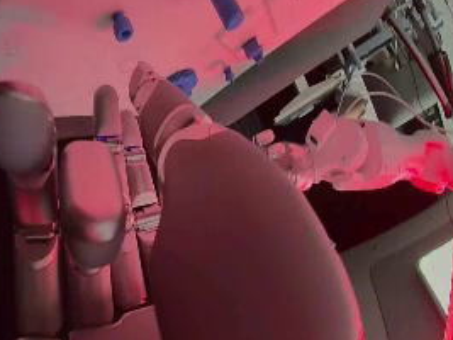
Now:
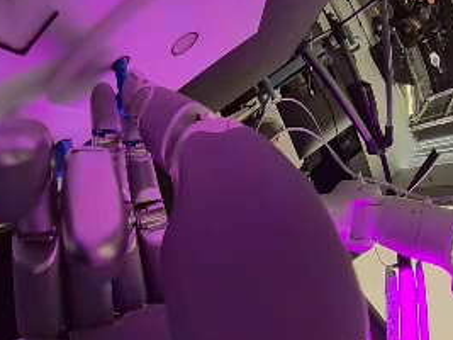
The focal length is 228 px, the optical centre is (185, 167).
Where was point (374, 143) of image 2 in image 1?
[450, 107]
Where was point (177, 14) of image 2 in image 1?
out of view
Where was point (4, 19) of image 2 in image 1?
out of view
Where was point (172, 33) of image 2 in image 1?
out of view
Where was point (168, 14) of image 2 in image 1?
out of view
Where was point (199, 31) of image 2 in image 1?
out of view
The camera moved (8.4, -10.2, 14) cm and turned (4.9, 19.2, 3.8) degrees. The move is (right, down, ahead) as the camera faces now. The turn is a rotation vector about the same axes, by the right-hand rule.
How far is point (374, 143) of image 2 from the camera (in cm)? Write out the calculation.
Same point in image 1: (450, 107)
Lens distortion: too large to triangulate
Estimated depth ≈ 55.6 cm
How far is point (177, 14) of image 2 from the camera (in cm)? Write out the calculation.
Same point in image 1: out of view, so can't triangulate
Estimated depth ≈ 12.6 cm
